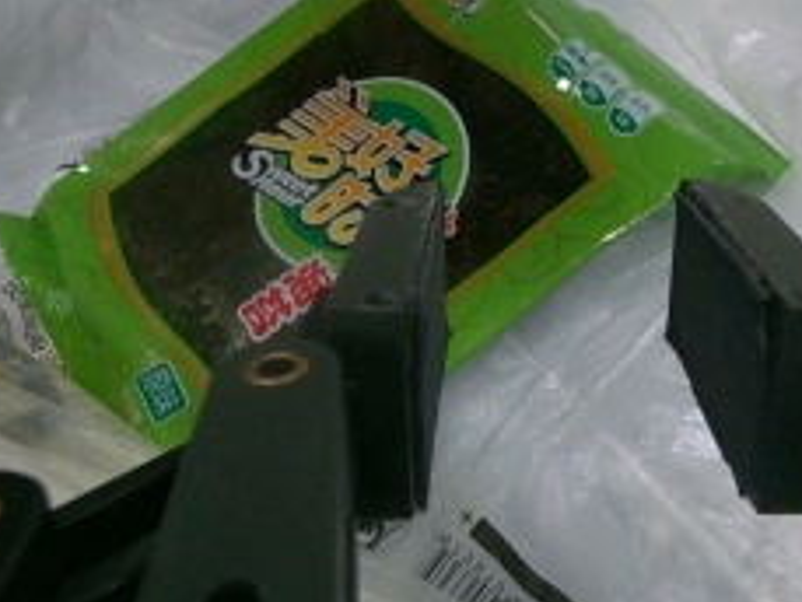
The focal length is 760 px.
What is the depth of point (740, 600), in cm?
13.1
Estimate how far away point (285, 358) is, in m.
0.073
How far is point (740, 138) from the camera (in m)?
0.162
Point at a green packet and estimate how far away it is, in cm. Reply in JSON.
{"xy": [432, 71], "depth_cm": 17.8}
